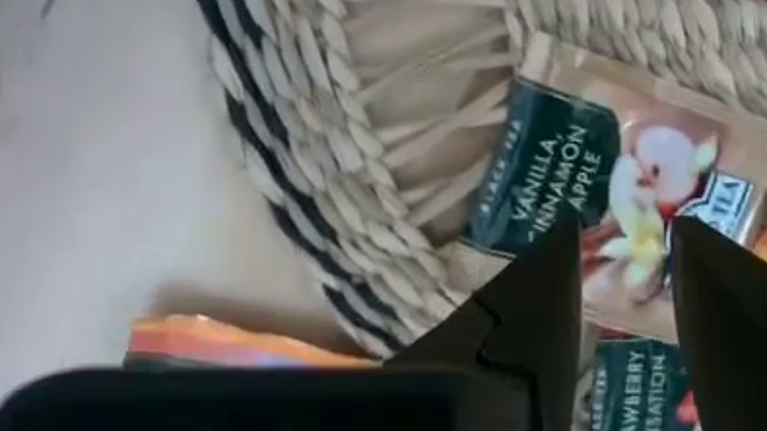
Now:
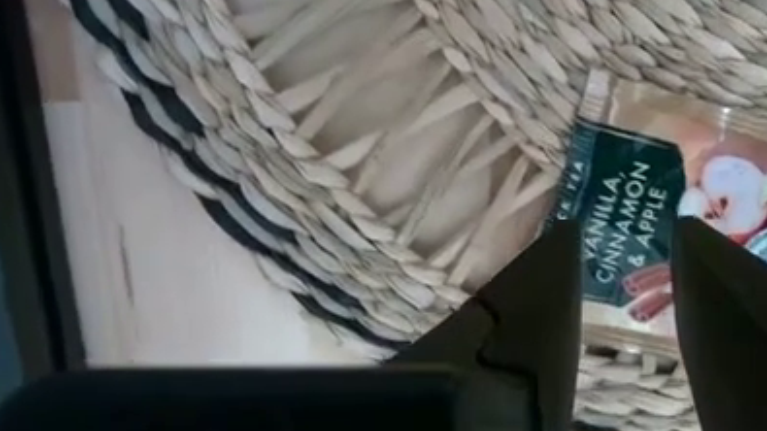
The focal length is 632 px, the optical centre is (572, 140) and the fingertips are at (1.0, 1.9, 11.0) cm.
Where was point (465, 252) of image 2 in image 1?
[412, 141]
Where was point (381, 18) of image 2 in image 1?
out of view
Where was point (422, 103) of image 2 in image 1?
out of view
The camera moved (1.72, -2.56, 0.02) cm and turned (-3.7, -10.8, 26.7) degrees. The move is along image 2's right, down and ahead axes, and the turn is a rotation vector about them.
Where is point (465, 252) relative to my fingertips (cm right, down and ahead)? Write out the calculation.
Match in image 1: (412, 141)
Lens distortion: small
With the camera's turn undone = (412, 141) rotated by (3.7, 10.8, -26.7) degrees = (538, 145)
Shift in y = 145 - 252 = -107 px
Pixels from centre = 145 - 140 = 5 px
Depth = (focal length * move down - pixels from centre * move ahead) / shift = (632 * (-2.56) - 5 * 0.02) / (-107) = (-1617.92 - 0.1) / (-107) = -1618.02 / (-107) = 15.1 cm
Right of the camera = (x - centre x) * depth / focal length = (465 - 572) * 15.1 / 632 = -2.6 cm
Down from the camera = (y - centre y) * depth / focal length = (252 - 140) * 15.1 / 632 = 2.7 cm
Offset = (right, down, depth) - fingertips = (-2.6, 2.7, 15.1) - (1.0, 1.9, 11.0) = (-3.6, 0.8, 4.1) cm
Would closing now pinch that exact spot? no
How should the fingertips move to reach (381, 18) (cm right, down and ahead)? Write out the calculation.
Match in image 1: out of view, so can't triangulate
Depth: about 13.2 cm
Right of the camera = (x - centre x) * depth / focal length = (381 - 572) * 13.2 / 632 = -4.0 cm
Down from the camera = (y - centre y) * depth / focal length = (18 - 140) * 13.2 / 632 = -2.5 cm
Offset = (right, down, depth) - fingertips = (-4.0, -2.5, 13.2) - (1.0, 1.9, 11.0) = (-5.0, -4.4, 2.2) cm
Would closing now pinch that exact spot? no
